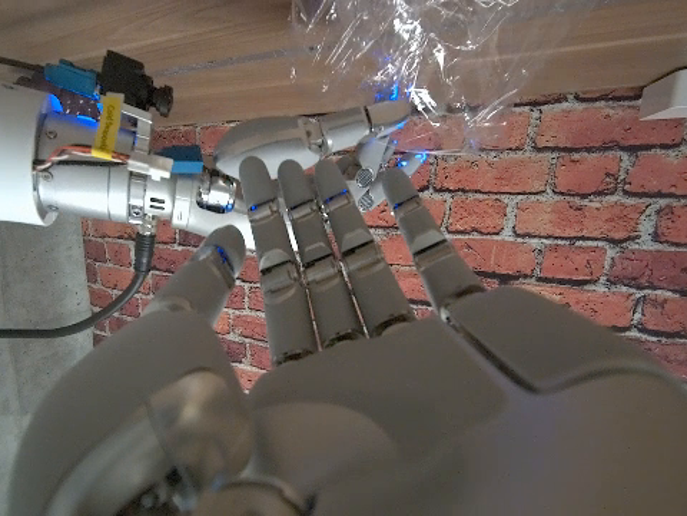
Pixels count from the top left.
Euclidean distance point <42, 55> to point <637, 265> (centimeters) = 93.6
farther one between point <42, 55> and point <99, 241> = point <99, 241>
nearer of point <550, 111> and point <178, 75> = point <178, 75>
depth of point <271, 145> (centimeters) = 18.1
